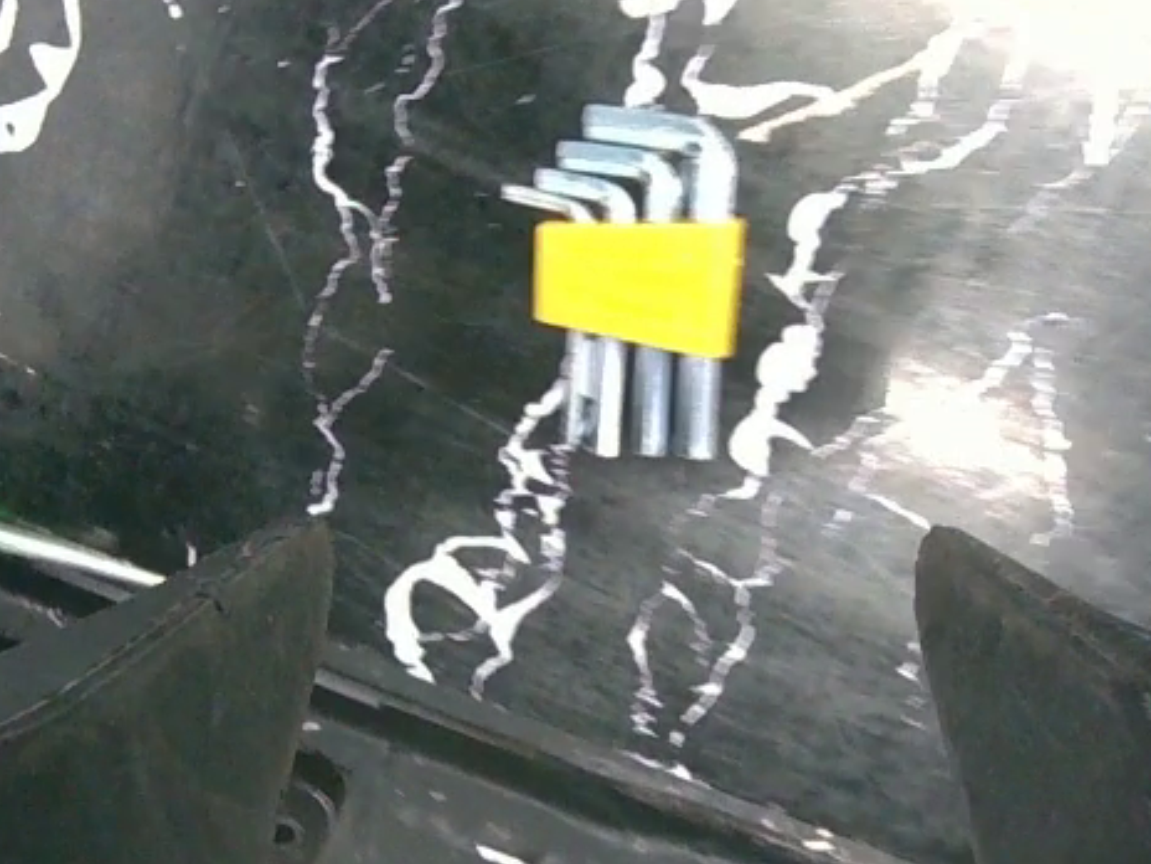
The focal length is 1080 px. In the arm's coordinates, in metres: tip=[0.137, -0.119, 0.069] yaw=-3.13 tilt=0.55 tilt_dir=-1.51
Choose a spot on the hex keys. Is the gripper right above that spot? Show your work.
Hex keys: pixel (643, 314)
Going straight down, the gripper lands at: (627, 432)
Error right in the image ~ 0.002 m
Error up in the image ~ 0.023 m
Image right, in the arm's axes = (cos(yaw), sin(yaw)) = (cos(-3.13), sin(-3.13)) = (-1.000, -0.012)
Image up, in the arm's axes = (-sin(yaw), cos(yaw)) = (0.012, -1.000)
Move = error right * image right + error up * image up = 0.002 * (-1.000, -0.012) + 0.023 * (0.012, -1.000) = (-0.002, -0.023) m
Goal = tip + move = (0.137, -0.119) + (-0.002, -0.023) = (0.135, -0.142) m
Length of the move = sqrt((-0.002)**2 + (-0.023)**2) = 0.023 m
Lined up (within 0.02 m)? 0.023 >= 0.02, so no
